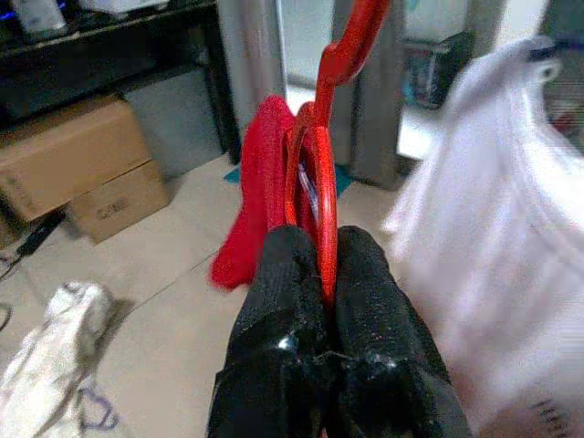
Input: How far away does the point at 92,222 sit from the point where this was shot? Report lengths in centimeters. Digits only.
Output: 127.5
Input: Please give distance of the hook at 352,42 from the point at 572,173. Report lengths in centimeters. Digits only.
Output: 18.5
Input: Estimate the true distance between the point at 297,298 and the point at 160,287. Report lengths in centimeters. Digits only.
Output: 115.0
